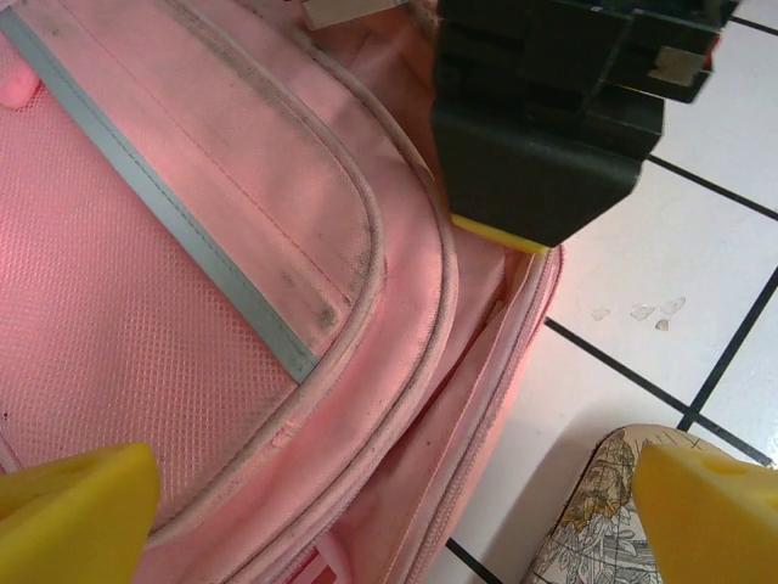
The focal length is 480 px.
Across and up/down, how far is the grey reflective strip located at column 181, row 213 from where the TCP is pointing?
A: left: 2.9 inches, up: 0.9 inches
B: left: 2.9 inches, down: 0.9 inches
C: right: 2.9 inches, up: 0.9 inches
D: right: 2.9 inches, down: 0.9 inches
A
What is the remaining forward travel for the fingers to reach the grey reflective strip located at column 181, row 213?
A: 1.3 inches
B: 6.0 inches
C: 2.2 inches
D: 3.6 inches
D
